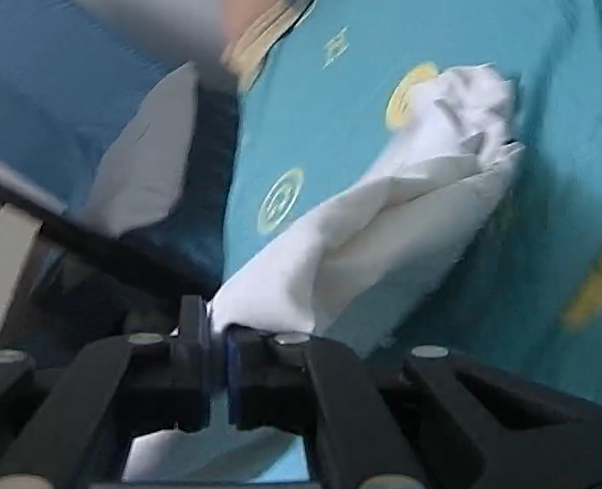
Which is closer to where the photo was taken from, the point at (x=491, y=257) or the point at (x=212, y=42)? Reply in plain English.
Closer: the point at (x=491, y=257)
How far is the point at (x=257, y=375) from me, looking through this camera? Reply in plain English.
96 mm.
Estimate the camera's range to the point at (x=41, y=142). Reply in plain English.
Close to 1620 mm.
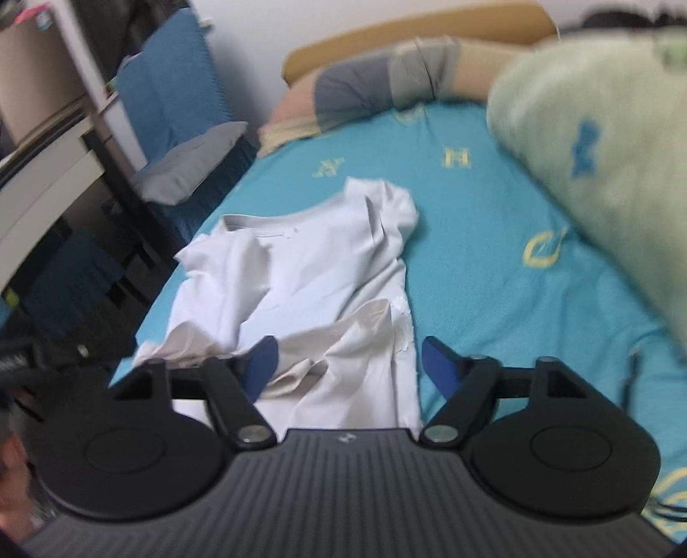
Which is closer to where the photo was taken from, the point at (x=250, y=222) or the point at (x=502, y=222)? Reply in plain English.
Closer: the point at (x=502, y=222)
How far is the point at (x=508, y=358) from me, looking through this camera? Reply in plain English.
197 mm.
Estimate the camera's range to the point at (x=296, y=284). Reply in plain English.
Close to 292 mm.
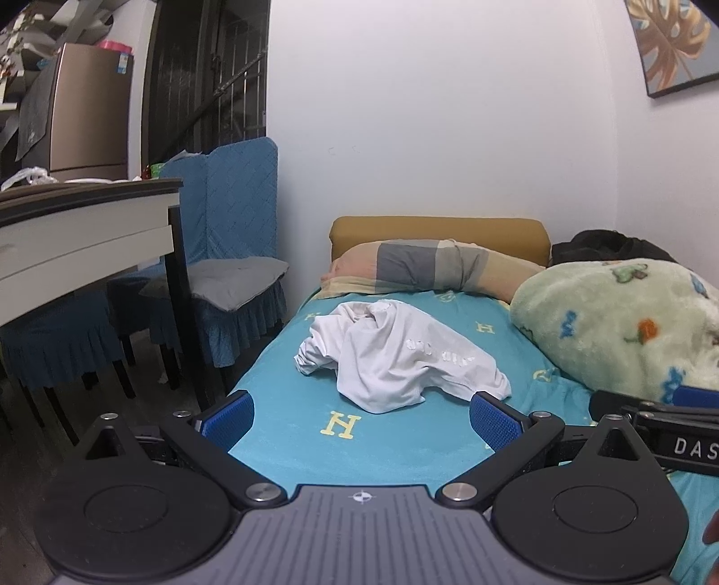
Which is closer to where the photo was taken from, the point at (x=254, y=389) or the point at (x=166, y=137)? Reply in plain English.
Closer: the point at (x=254, y=389)
How far is the point at (x=335, y=385) from me, looking through this camera? Reply in plain English.
496 mm.
Estimate the camera's range to the point at (x=511, y=87). Reply in plain English.
Close to 1031 mm.
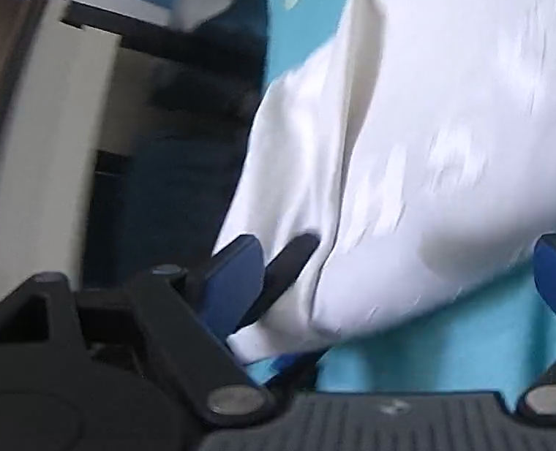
Which is closer to where the photo was taken from, the point at (x=58, y=28) or the point at (x=188, y=116)? Reply in plain English.
Closer: the point at (x=58, y=28)
How far is the point at (x=136, y=63) from me, looking through this camera? Reply in plain English.
1613 mm.
Estimate the camera's range to the point at (x=17, y=11). Reply in plain English.
Close to 1882 mm.
